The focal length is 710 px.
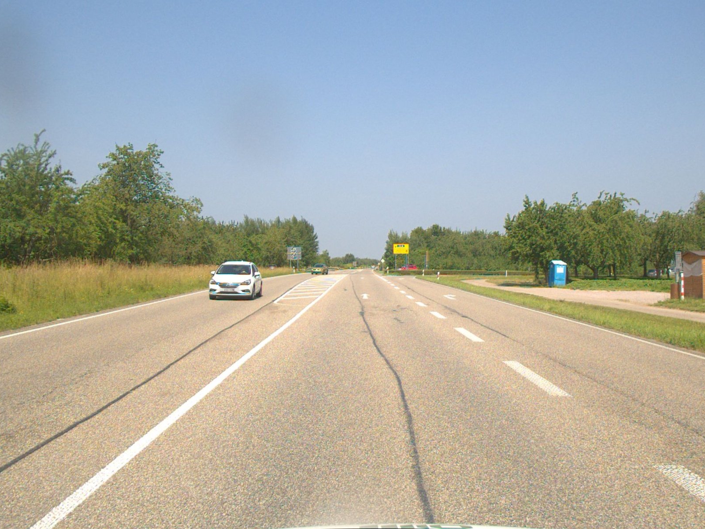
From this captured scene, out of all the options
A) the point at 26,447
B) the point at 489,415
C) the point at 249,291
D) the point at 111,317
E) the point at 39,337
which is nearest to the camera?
the point at 26,447

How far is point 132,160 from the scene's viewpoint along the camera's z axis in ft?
190

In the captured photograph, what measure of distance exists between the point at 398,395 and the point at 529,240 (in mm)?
58145

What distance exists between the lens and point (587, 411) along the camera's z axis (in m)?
7.40

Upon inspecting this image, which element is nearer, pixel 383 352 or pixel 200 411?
pixel 200 411

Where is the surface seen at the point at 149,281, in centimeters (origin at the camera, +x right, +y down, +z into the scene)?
(-1081, 86, 3837)

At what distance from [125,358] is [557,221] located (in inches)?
2262

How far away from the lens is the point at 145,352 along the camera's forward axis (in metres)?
12.2

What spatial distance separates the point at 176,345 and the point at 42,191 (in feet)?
100

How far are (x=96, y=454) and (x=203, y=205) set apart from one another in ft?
187

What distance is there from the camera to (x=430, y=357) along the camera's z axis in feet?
38.1

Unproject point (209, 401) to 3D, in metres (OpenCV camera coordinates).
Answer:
(-1.55, 1.41, 7.78)

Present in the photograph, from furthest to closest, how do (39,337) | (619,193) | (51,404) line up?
(619,193)
(39,337)
(51,404)

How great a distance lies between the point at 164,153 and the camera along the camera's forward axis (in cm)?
6043

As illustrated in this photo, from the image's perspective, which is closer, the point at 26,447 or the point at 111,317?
the point at 26,447

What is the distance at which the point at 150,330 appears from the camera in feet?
52.6

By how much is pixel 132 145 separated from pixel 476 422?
188 feet

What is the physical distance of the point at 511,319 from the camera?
64.6ft

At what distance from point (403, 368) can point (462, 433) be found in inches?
158

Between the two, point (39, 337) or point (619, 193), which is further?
point (619, 193)

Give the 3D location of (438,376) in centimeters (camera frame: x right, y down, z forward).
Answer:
(117, 145, 966)

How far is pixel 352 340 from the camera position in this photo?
14.3 metres

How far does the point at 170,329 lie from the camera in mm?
16312
